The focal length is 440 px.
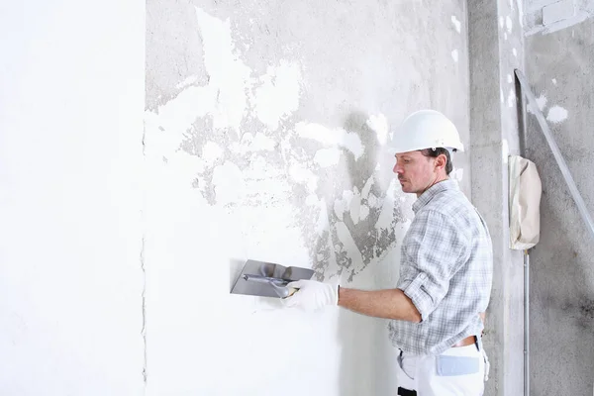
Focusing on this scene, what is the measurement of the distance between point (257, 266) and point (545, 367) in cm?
193

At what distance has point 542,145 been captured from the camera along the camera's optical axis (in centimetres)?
243

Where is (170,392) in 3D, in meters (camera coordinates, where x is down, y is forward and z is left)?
(0.47, 1.07, 0.30)

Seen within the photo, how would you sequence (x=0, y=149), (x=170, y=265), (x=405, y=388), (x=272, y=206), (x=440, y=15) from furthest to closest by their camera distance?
(x=440, y=15)
(x=405, y=388)
(x=272, y=206)
(x=170, y=265)
(x=0, y=149)

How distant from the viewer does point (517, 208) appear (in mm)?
2297

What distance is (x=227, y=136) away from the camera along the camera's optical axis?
4.01ft

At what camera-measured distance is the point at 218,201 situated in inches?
47.1

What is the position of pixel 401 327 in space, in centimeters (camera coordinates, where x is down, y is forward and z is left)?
(45, 154, -36)

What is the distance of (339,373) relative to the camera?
159cm

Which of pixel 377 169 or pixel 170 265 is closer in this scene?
pixel 170 265

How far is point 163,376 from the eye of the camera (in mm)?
1061

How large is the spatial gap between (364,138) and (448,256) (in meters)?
0.57

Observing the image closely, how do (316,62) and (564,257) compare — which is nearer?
(316,62)

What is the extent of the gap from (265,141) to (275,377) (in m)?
0.72

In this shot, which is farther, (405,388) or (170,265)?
(405,388)

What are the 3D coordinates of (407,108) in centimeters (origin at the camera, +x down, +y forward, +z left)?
(-39, 193, -48)

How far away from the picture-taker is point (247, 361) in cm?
127

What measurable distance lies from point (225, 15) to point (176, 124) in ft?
1.19

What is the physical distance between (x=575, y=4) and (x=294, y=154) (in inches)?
75.4

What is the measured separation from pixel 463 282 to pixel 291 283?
1.83ft

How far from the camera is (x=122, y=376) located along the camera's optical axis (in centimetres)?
98

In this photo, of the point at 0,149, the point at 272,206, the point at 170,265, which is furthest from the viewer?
the point at 272,206

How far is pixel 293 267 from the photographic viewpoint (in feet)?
4.42
